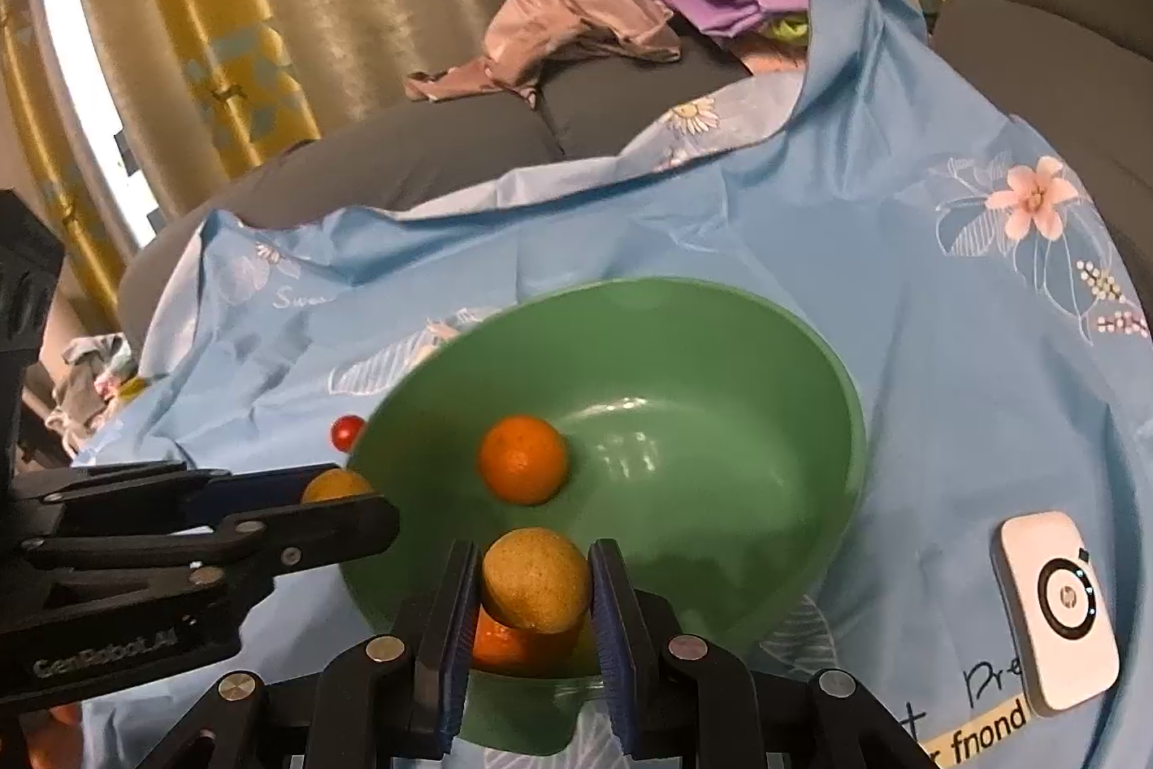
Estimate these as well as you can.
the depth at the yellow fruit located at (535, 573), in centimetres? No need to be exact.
Around 10 cm.
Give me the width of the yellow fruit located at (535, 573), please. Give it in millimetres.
Around 24 mm.
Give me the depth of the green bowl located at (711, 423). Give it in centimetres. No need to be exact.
Around 25 cm.
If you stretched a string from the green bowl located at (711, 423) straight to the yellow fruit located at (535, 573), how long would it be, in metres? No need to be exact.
Around 0.17 m.
